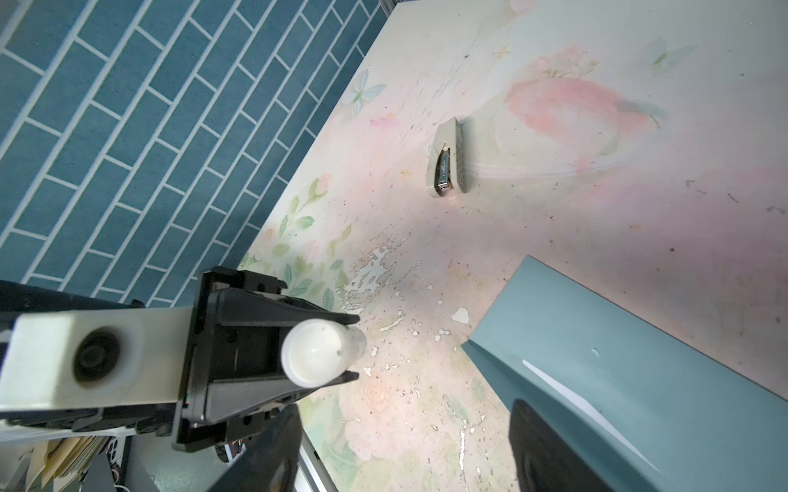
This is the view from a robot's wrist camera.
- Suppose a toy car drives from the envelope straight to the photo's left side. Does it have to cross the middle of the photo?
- yes
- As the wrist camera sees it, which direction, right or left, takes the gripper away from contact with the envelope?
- left
